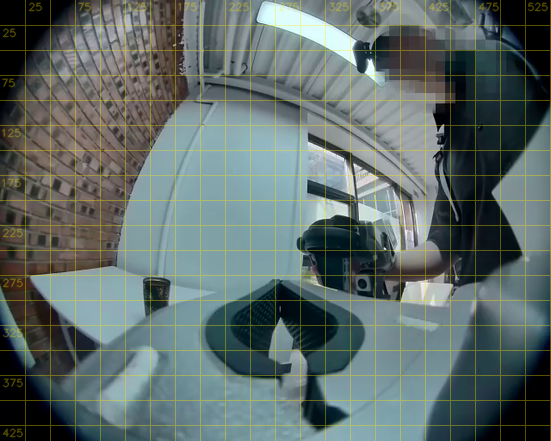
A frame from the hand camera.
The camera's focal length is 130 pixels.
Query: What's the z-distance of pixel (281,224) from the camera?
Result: 96.4 centimeters
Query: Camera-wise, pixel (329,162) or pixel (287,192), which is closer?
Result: pixel (287,192)
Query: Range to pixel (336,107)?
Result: 138.6 centimeters
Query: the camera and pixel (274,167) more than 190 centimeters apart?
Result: nope
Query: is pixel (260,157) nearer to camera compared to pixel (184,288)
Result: nope
